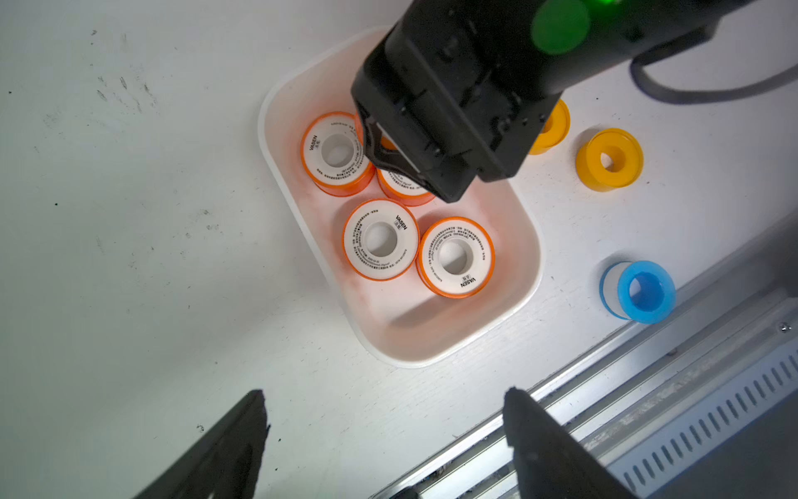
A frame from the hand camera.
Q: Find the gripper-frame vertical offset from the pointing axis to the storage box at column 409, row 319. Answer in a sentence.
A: Shift 3.7 inches down.
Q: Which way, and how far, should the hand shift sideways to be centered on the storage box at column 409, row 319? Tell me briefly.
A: Approximately 0.5 inches to the right.
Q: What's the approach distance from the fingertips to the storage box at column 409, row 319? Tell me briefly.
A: About 5.9 inches.
